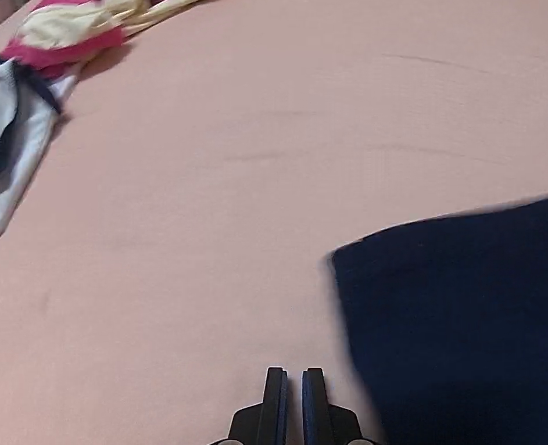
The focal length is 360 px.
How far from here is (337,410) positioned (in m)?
0.09

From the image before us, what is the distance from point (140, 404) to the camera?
122 mm

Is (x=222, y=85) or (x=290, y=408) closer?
(x=290, y=408)

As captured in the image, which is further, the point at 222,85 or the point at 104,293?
the point at 222,85

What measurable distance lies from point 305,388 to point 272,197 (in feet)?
0.31

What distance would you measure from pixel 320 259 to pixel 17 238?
186mm

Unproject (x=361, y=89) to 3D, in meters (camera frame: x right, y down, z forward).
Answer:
(0.054, -0.088, 0.217)

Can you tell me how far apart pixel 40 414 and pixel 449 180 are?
0.23 metres

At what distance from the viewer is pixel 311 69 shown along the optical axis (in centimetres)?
23.7

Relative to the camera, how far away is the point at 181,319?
0.14 meters

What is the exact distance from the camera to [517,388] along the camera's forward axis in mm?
97

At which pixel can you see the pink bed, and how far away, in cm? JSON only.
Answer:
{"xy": [269, 179], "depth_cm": 17.9}

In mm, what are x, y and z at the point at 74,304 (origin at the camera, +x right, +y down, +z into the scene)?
(-98, 36, 153)

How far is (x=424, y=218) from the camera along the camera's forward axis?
0.510 feet

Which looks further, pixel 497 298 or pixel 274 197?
pixel 274 197

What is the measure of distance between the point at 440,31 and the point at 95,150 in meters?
0.30

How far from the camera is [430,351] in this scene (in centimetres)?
11.4

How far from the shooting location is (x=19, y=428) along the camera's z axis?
0.386 feet
